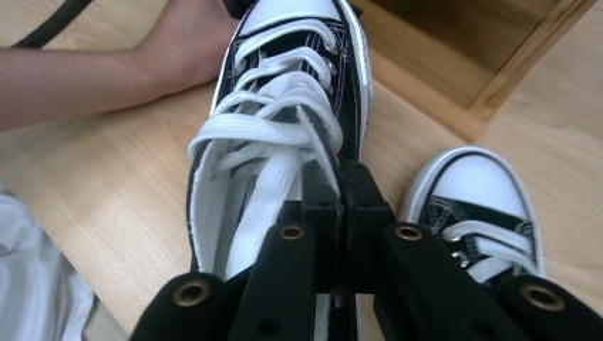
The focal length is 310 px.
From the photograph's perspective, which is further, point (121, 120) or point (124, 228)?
point (121, 120)

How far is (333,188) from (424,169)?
148 mm

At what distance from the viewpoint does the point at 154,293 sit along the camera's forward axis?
8.57 inches

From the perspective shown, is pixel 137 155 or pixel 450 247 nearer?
pixel 450 247

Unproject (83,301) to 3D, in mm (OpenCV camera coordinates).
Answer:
(-189, 115, 266)

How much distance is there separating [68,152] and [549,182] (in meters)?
0.401

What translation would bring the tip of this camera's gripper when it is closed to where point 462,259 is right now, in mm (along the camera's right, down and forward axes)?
(83, 44, 61)

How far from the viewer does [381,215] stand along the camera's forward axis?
78mm

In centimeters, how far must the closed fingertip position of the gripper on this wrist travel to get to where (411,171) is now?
16.2

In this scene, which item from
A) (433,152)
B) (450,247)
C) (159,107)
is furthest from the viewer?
(159,107)

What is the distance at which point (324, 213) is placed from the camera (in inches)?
3.16

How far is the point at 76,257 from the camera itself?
0.228m

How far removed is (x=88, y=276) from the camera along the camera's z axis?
223 mm

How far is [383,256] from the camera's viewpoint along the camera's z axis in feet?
0.233

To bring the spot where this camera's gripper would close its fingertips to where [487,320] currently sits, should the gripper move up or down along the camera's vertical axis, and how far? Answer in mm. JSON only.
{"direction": "down", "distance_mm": 17}

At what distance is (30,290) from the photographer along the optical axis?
0.265 m

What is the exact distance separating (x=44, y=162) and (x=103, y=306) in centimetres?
13.1

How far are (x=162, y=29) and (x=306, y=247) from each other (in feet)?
0.786

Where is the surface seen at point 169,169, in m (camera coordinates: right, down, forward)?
(-0.108, 0.000, 0.255)

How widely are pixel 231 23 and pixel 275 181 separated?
7.14 inches

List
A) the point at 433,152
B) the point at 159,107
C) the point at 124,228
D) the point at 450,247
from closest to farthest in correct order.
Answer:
the point at 450,247
the point at 124,228
the point at 433,152
the point at 159,107

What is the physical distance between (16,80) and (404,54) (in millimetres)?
302

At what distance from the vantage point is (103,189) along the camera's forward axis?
24.9cm

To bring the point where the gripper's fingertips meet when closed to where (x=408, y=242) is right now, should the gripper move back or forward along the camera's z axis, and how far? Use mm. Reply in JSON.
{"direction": "back", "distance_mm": 44}

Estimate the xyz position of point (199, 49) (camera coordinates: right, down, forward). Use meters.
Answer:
(-0.079, -0.094, 0.239)

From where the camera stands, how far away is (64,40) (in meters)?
0.313

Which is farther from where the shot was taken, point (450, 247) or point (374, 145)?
point (374, 145)
